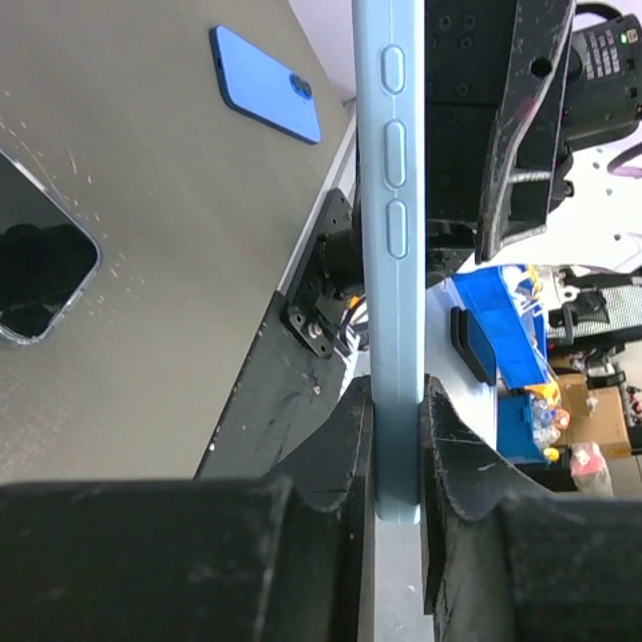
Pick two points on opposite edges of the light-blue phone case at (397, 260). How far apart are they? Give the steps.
Physical size ≈ 1.2 cm
Opposite edges: (364, 260), (424, 260)
Size in the image = 424 − 364 = 60 px
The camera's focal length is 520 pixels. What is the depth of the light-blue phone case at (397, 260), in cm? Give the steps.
Distance from the camera = focal length × physical size / size in the image = 520 × 1.2 / 60 = 10.4 cm
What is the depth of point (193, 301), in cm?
35.6
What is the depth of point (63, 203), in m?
0.282
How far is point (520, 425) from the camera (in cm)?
289.1
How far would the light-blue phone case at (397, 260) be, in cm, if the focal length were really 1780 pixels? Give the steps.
Distance from the camera = focal length × physical size / size in the image = 1780 × 1.2 / 60 = 35.6 cm
